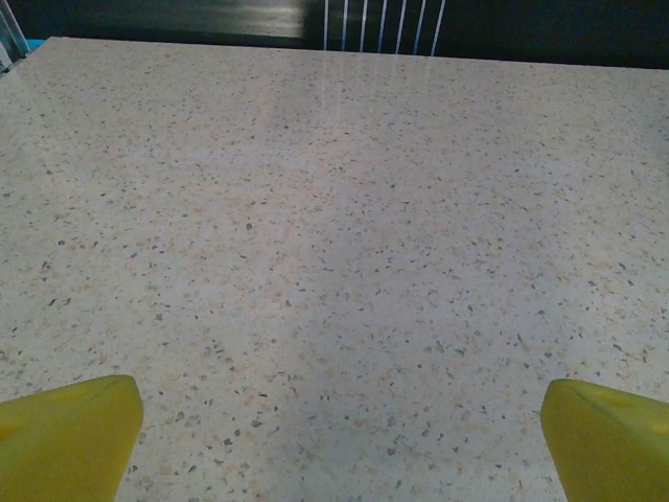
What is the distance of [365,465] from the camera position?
152 mm

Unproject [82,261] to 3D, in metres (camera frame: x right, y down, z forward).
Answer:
(-0.132, 0.006, 0.210)

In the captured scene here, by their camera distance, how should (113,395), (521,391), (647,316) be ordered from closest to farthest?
(113,395), (521,391), (647,316)

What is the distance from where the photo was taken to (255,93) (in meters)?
0.337

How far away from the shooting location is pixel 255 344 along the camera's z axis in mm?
184

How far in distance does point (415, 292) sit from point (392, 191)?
3.10 inches

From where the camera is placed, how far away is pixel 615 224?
251 mm

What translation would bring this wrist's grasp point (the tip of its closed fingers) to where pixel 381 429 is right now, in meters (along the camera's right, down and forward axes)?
(0.017, 0.037, 0.069)

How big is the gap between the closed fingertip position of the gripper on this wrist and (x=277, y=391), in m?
0.084

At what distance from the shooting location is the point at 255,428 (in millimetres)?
160

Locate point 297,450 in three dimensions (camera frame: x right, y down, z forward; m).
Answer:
(-0.014, 0.076, 0.155)

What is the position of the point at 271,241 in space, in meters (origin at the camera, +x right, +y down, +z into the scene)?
(-0.035, -0.005, 0.227)

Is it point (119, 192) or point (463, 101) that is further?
point (463, 101)

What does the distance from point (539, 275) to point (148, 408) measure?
201 mm

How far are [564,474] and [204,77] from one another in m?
0.368

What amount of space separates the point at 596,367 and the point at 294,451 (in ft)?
0.461

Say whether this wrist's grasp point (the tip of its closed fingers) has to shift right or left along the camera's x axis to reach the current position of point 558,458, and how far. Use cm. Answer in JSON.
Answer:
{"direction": "right", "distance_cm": 4.7}

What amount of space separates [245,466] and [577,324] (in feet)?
0.548

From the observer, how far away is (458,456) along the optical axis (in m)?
0.156

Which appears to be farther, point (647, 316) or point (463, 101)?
point (463, 101)

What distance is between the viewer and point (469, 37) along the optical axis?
413mm

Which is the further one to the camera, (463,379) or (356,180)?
(356,180)

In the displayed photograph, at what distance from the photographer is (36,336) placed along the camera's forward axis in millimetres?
181

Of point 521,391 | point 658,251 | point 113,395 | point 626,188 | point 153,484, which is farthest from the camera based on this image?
point 626,188

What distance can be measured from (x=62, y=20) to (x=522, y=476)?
1.735ft

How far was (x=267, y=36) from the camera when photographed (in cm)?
40.8

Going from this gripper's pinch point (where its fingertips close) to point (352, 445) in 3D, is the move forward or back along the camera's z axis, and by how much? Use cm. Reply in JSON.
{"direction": "forward", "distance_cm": 6.4}
